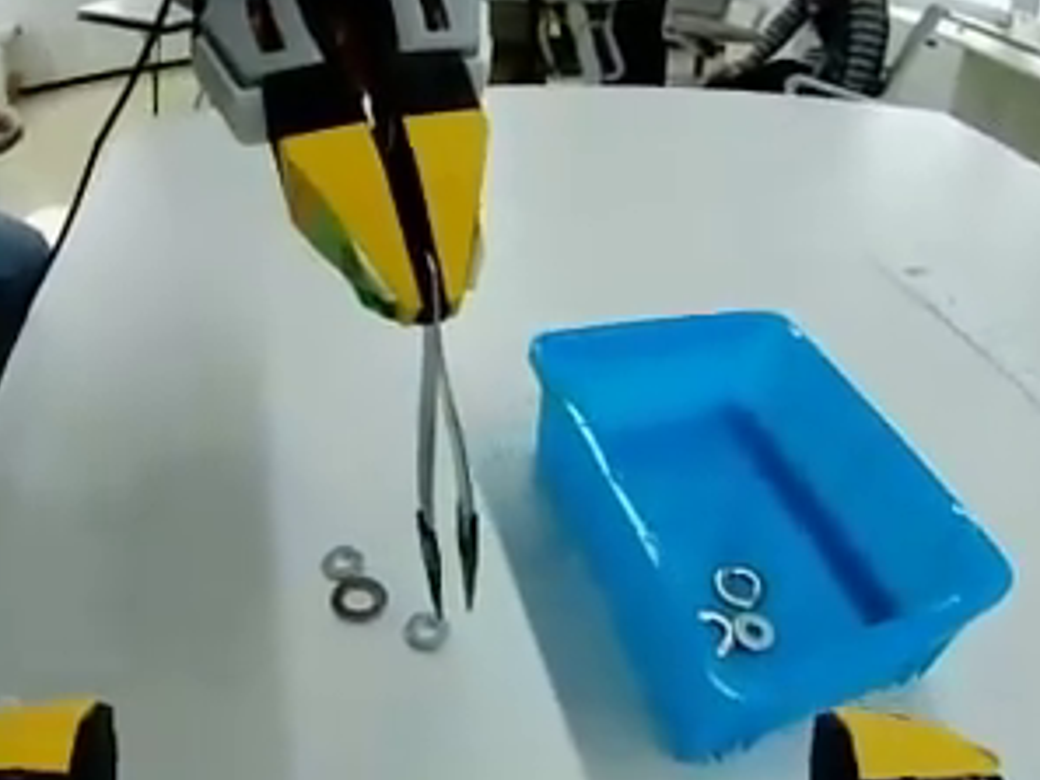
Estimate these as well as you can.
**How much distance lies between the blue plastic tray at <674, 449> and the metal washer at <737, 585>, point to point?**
I'd say 7.7 cm.

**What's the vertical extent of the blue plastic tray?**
It stands 5.1 cm high.

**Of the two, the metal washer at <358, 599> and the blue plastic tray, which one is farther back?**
I'd go with the blue plastic tray.

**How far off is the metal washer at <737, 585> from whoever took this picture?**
25.3 cm or so.

